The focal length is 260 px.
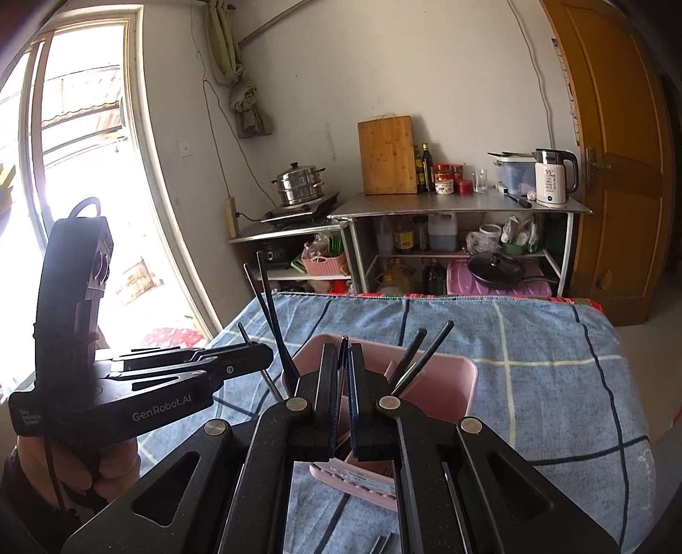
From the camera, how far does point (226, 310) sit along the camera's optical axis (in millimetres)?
1428

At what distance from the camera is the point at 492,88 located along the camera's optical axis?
0.895 meters

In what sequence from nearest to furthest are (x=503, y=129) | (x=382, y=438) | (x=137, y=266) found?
(x=382, y=438), (x=503, y=129), (x=137, y=266)

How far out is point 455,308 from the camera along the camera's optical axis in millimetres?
426

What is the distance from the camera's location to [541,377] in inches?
10.15

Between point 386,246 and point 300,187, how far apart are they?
1.874 feet

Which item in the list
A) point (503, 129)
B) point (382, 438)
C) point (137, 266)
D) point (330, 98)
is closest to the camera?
point (382, 438)

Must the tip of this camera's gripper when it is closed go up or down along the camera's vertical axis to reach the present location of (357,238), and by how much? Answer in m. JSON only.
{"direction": "up", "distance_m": 0.256}

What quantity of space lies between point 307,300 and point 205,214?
102.0 cm

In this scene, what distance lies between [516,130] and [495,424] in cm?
144.0

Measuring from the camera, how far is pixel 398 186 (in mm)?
1316

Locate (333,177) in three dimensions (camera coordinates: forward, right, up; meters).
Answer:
(1.505, -0.035, 0.666)

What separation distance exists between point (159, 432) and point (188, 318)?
6.599 feet

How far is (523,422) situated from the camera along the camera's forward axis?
216 mm

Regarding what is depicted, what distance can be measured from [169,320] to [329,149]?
2.092 m

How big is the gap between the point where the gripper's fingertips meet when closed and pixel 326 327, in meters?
0.346

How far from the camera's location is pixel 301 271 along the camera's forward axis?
4.530 ft

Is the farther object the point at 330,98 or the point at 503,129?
the point at 330,98

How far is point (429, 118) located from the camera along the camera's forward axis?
3.714 feet

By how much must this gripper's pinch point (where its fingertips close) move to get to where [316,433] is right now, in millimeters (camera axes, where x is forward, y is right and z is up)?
(-63, -8, -6)

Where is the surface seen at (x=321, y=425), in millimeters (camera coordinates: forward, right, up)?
(69, -5, -41)

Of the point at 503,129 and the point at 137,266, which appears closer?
the point at 503,129

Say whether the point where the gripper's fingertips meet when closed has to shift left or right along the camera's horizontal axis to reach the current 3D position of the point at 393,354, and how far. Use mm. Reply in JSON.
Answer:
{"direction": "right", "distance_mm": 43}

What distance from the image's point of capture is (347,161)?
56.06 inches

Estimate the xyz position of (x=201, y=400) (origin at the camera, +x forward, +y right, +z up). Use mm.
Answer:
(107, -67, -56)

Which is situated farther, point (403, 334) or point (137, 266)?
point (137, 266)

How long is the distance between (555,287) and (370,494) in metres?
1.246
